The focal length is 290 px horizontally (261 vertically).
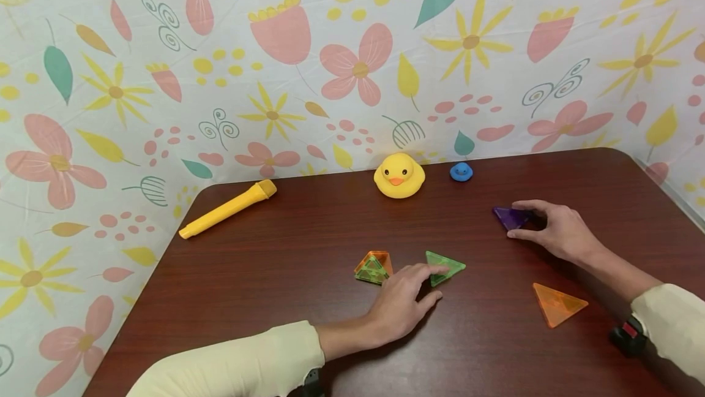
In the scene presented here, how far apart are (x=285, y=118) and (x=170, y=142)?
0.967ft

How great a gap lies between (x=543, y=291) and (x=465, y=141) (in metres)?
0.344

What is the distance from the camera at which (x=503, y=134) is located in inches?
23.07

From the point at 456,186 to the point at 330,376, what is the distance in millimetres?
458

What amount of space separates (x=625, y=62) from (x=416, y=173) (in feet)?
1.256

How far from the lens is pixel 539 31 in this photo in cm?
40.3

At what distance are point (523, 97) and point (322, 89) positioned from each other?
351mm

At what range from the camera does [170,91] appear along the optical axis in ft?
1.806

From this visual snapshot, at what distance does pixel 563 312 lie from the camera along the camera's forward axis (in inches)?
16.22

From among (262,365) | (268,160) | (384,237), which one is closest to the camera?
(262,365)

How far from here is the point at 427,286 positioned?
477mm

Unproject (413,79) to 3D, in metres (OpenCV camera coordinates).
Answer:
(0.106, -0.229, 0.501)

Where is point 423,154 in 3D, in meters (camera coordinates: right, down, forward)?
(0.162, -0.112, 0.662)

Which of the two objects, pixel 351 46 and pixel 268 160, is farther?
pixel 268 160

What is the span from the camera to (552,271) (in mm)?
461

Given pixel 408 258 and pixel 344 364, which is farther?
pixel 408 258

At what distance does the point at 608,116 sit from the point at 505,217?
0.983 ft

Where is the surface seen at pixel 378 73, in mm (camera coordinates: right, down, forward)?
(44, -236, 490)

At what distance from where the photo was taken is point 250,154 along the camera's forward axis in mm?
669

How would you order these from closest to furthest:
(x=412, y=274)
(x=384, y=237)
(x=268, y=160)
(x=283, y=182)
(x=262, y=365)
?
(x=262, y=365) < (x=412, y=274) < (x=384, y=237) < (x=268, y=160) < (x=283, y=182)

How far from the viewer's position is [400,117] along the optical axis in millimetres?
578

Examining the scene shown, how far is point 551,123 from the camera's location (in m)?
0.569
